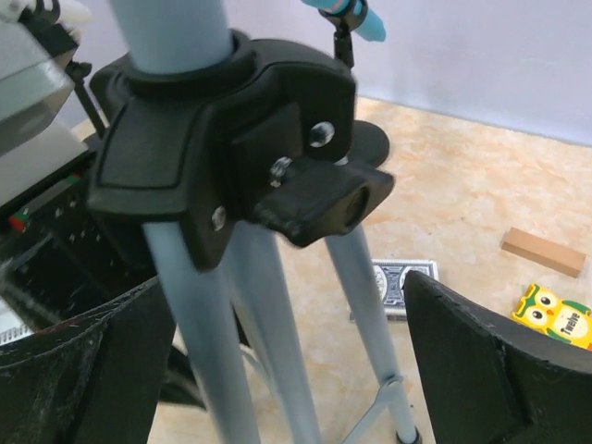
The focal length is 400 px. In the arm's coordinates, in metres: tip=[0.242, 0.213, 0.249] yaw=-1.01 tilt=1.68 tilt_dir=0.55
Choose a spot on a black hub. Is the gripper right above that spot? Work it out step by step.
Black hub: at (206, 139)
Going straight down, the gripper lands at: (292, 279)
Offset right in the image: about -0.015 m
Offset up in the image: about -0.003 m
Image right, in the arm's axes = (cos(yaw), sin(yaw)) = (cos(-1.01), sin(-1.01)) = (0.532, -0.847)
Image up, in the arm's axes = (-sin(yaw), cos(yaw)) = (0.847, 0.532)
Move = offset right * image right + offset up * image up = -0.015 * (0.532, -0.847) + (-0.003) * (0.847, 0.532) = (-0.011, 0.011) m
Target = tip + move = (0.242, 0.213) + (-0.011, 0.011) = (0.231, 0.224) m
Length of the move = sqrt((-0.011)^2 + 0.011^2) = 0.016 m
Lined up (within 0.02 m)? 0.016 < 0.02, so yes
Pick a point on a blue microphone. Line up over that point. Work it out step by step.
Blue microphone: at (370, 26)
Going straight down, the gripper lands at: (292, 279)
Offset right in the image: about 0.082 m
Offset up in the image: about 0.422 m
Image right, in the arm's axes = (cos(yaw), sin(yaw)) = (cos(-1.01), sin(-1.01)) = (0.532, -0.847)
Image up, in the arm's axes = (-sin(yaw), cos(yaw)) = (0.847, 0.532)
Move = offset right * image right + offset up * image up = 0.082 * (0.532, -0.847) + 0.422 * (0.847, 0.532) = (0.401, 0.155) m
Target = tip + move = (0.242, 0.213) + (0.401, 0.155) = (0.643, 0.368) m
Length of the move = sqrt(0.401^2 + 0.155^2) = 0.430 m
Lined up before the move (within 0.02 m)? 0.430 >= 0.02, so no
